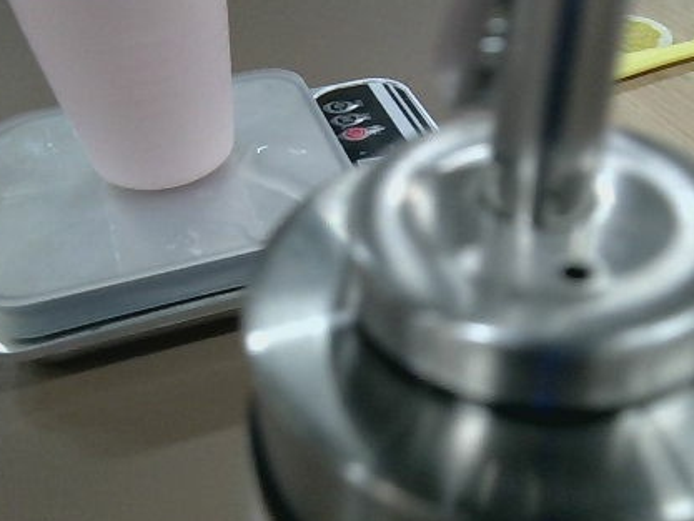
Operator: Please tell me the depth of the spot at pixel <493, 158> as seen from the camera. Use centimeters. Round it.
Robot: About 15 cm
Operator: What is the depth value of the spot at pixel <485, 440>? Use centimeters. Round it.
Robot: About 15 cm
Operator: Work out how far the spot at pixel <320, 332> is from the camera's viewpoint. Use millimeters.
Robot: About 165 mm
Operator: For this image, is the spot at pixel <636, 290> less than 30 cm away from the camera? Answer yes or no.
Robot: Yes
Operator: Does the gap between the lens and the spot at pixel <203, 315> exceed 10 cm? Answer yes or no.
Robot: Yes
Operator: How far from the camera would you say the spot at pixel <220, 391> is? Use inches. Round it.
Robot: About 11 in
